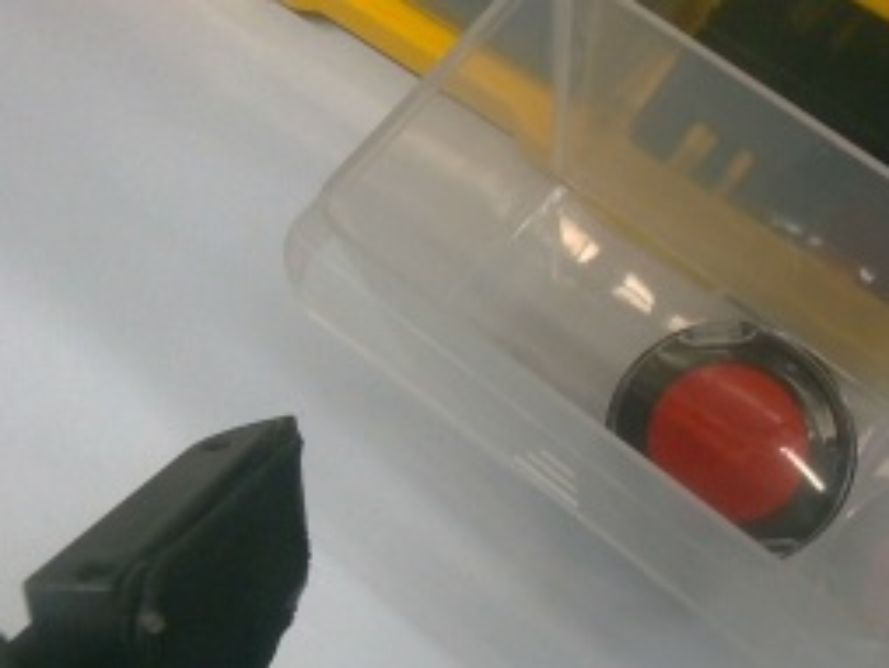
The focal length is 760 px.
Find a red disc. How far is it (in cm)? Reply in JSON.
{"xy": [729, 428], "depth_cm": 19.0}
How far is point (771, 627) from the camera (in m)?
0.118
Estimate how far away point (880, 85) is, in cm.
21.7
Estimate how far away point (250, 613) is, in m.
0.080
